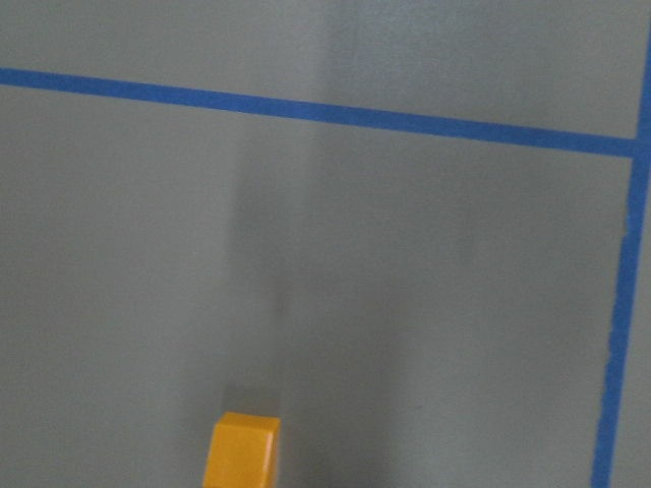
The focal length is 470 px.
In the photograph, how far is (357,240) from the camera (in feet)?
0.850

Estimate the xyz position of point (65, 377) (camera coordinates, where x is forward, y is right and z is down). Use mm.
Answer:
(272, -151, 78)

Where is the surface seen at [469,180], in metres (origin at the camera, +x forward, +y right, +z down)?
(0.254, 0.077, -0.034)

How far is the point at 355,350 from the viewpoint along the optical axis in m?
0.259

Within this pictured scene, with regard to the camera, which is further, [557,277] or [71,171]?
[71,171]

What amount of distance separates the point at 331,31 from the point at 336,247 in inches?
4.74

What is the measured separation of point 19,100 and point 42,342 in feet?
0.467

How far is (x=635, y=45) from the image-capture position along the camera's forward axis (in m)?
0.248

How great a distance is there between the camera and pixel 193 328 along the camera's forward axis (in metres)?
0.266

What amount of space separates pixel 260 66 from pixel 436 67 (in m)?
0.097

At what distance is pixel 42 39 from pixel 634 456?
1.324 ft

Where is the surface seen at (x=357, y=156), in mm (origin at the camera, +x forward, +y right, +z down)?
(259, 17, -48)

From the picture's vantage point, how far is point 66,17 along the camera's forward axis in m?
0.273

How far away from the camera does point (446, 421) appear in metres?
0.254

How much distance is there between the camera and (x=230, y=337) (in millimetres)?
264

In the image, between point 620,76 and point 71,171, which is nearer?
point 620,76

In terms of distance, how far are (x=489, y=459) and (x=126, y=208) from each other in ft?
0.801

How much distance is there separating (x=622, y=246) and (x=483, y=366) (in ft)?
0.316

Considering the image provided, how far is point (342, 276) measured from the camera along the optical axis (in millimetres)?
260

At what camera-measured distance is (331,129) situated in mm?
261
